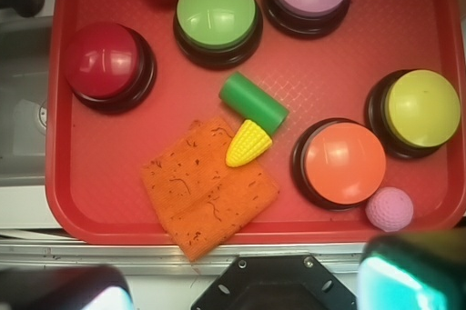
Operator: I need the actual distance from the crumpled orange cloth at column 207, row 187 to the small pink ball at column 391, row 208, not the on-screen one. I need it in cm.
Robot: 16.1 cm
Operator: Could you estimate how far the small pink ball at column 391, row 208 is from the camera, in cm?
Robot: 25.5 cm
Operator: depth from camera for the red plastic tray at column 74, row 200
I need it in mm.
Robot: 282 mm
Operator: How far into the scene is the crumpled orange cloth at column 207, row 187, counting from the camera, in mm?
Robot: 270 mm
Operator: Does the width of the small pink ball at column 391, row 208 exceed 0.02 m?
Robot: yes
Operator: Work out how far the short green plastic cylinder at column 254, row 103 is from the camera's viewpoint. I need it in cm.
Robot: 26.4 cm
